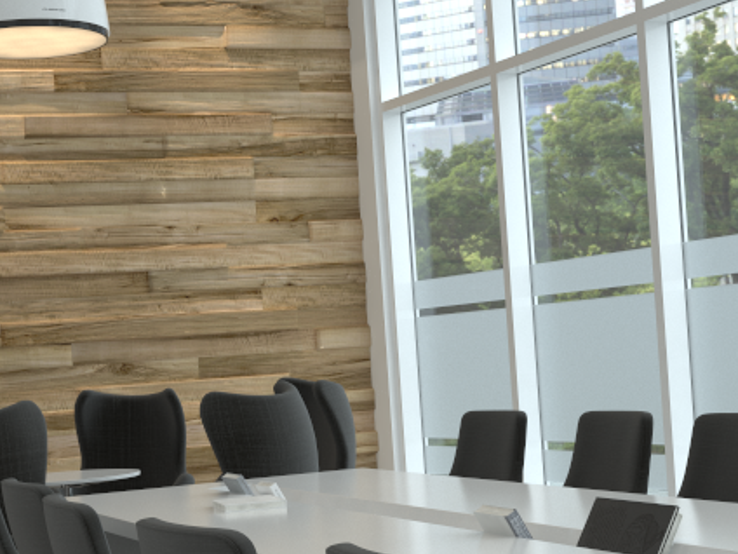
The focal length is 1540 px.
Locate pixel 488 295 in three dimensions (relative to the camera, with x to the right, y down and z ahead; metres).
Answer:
(0.86, 0.14, 11.22)

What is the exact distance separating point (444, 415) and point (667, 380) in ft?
9.17

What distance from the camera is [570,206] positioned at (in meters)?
10.4

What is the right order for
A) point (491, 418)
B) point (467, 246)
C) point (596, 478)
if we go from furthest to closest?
point (467, 246)
point (491, 418)
point (596, 478)

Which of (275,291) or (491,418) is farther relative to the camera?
(275,291)

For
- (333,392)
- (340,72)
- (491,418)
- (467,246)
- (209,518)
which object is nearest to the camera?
(209,518)

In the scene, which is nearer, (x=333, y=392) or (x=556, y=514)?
(x=556, y=514)

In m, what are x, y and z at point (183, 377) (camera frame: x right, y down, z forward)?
(-1.41, 0.76, 11.64)

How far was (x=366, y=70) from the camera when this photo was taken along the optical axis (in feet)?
39.9

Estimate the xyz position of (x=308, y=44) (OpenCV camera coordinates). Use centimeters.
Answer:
(-48, -182, 1220)

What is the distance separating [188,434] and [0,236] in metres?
2.04

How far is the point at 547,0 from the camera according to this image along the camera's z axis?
10502mm

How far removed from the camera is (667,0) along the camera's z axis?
918cm

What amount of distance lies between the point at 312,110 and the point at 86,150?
72.7 inches

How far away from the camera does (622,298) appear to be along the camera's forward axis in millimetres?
9893

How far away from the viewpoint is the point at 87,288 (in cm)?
1140

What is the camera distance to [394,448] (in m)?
12.0

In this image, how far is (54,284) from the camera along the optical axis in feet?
37.1

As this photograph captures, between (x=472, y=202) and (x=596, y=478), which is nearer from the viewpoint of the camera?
(x=596, y=478)

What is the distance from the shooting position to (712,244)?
9.13m

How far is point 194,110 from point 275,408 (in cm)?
488

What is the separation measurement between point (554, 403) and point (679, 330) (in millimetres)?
1472

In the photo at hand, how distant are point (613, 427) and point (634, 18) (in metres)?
4.01
